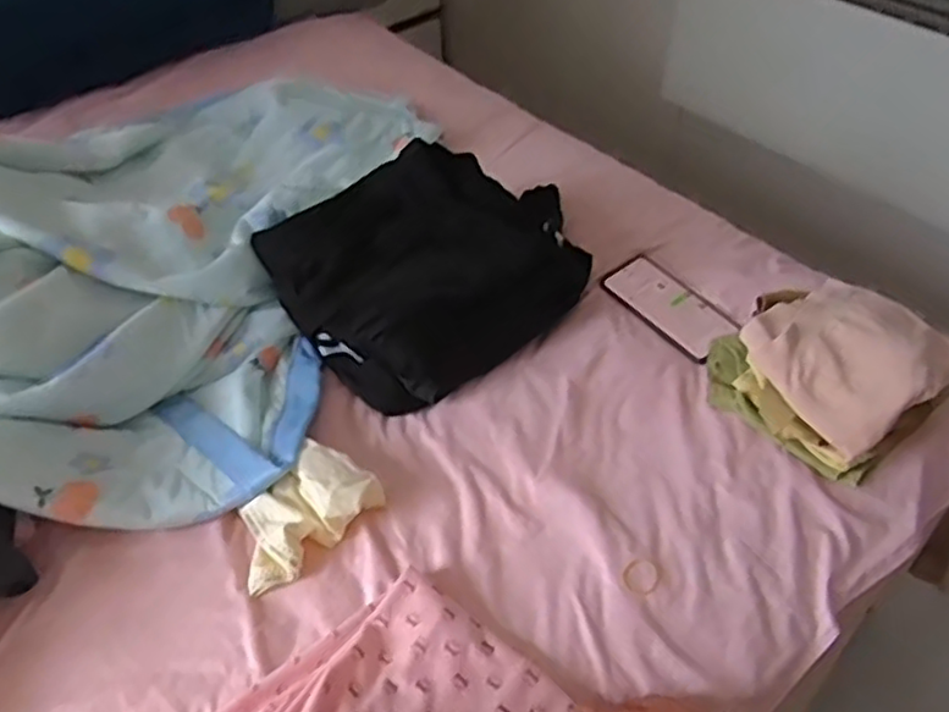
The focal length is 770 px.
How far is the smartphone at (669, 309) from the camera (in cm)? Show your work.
Opposite edges: (615, 269), (712, 345)
Physical size across the line of sight ≈ 14.3 cm
Size in pixels = √((712 − 615)² + (345 − 269)²) = 123 px
Depth = focal length × physical size ÷ size in pixels = 770 × 14.3 ÷ 123 = 89.5 cm
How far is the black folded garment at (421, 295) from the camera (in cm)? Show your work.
Opposite edges: (302, 336), (556, 187)
Physical size across the line of sight ≈ 32.1 cm
Size in pixels = √((556 − 302)² + (336 − 187)²) = 294 px
Depth = focal length × physical size ÷ size in pixels = 770 × 32.1 ÷ 294 = 84.1 cm
